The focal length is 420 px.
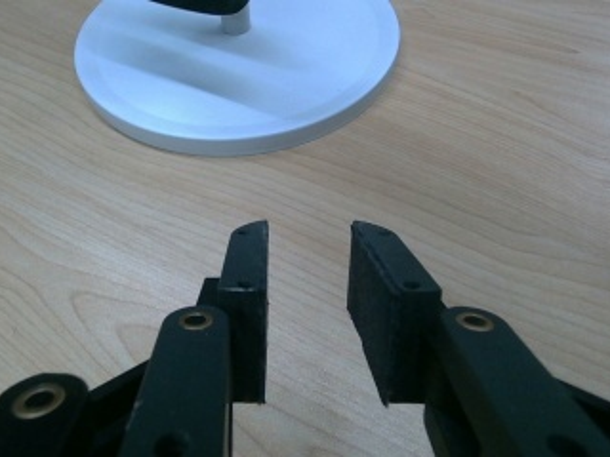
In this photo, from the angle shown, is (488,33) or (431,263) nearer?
(431,263)

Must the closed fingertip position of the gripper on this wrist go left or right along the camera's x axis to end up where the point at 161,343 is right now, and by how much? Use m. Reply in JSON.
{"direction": "left", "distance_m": 0.023}

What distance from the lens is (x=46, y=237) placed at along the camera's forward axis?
0.188 metres

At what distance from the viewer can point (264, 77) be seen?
0.787ft

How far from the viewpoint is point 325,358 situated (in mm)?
162

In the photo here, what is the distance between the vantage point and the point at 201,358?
6.0cm

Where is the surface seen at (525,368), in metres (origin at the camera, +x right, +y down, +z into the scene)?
(0.031, 0.020, 0.062)

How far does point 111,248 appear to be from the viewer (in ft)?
0.610

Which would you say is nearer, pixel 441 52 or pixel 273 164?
pixel 273 164

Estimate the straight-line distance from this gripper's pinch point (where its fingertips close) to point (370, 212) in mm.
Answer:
95

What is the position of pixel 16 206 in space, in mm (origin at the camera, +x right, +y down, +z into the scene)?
(-146, -11, 198)

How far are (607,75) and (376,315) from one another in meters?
0.263

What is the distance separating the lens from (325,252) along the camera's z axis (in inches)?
7.42

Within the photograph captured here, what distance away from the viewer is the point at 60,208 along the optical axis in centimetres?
19.8

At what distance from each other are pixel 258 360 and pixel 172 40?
0.800ft

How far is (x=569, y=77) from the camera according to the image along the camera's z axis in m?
0.259

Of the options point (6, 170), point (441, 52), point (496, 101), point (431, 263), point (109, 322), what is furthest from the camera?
point (441, 52)

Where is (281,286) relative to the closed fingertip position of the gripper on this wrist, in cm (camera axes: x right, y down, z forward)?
(-1.1, 1.9, 6.6)

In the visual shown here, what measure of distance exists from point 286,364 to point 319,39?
0.198 metres

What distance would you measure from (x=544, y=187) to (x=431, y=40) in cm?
12.6

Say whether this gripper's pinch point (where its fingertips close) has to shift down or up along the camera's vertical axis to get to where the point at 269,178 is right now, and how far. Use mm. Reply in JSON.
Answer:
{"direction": "up", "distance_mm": 32}

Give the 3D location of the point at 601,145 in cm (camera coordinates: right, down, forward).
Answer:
(15.4, -4.3, 22.8)

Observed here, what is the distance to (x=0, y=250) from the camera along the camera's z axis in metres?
0.184

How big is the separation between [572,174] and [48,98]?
0.977 ft

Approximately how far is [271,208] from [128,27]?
0.173 metres

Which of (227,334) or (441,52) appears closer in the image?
(227,334)

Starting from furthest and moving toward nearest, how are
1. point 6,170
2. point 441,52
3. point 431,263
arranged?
point 441,52
point 6,170
point 431,263
